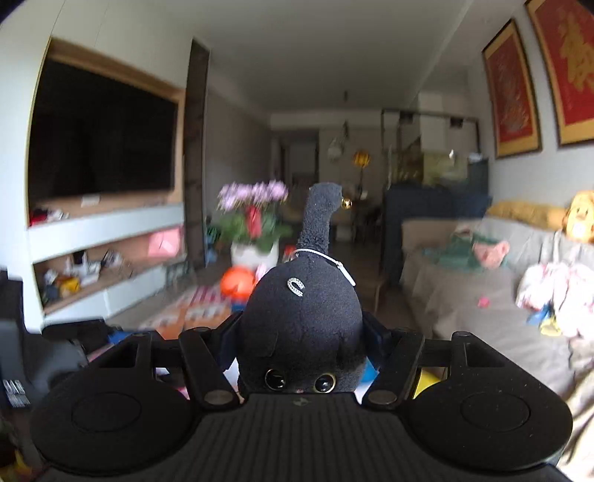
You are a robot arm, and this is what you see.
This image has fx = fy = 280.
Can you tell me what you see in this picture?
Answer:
A black plush toy is upside down at the gripper in a cluttered living room with a wall-mounted TV, a sofa, pink flowers and framed red and gold artwork.
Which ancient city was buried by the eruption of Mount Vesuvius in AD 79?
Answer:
Pompeii was buried by the eruption of Mount Vesuvius in AD 79.
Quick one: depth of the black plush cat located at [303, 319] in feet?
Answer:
~0.4 feet
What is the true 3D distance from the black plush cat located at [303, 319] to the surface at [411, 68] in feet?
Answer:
~12.1 feet
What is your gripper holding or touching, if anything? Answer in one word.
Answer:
Plush
